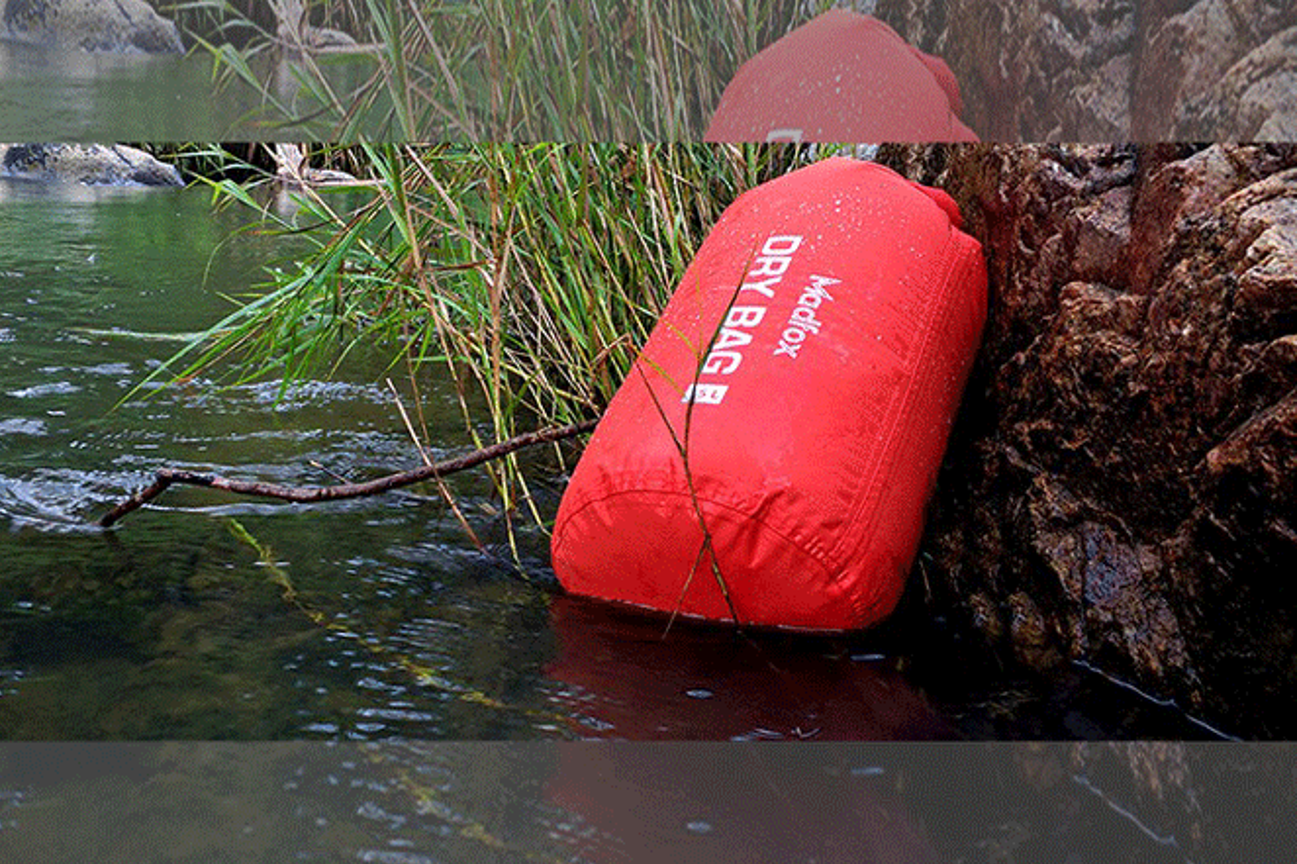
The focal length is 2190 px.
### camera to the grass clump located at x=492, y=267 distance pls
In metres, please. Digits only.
1.60

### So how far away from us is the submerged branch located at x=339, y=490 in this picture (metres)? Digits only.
1.54

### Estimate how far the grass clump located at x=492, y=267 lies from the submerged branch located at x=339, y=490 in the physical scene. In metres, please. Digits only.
0.20

